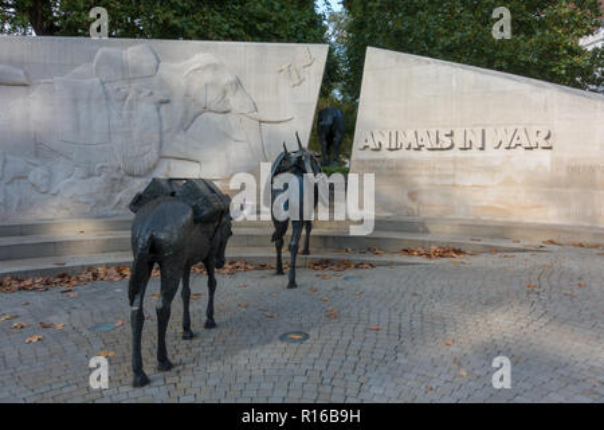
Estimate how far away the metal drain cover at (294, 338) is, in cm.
439.1
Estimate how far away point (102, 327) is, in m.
4.742
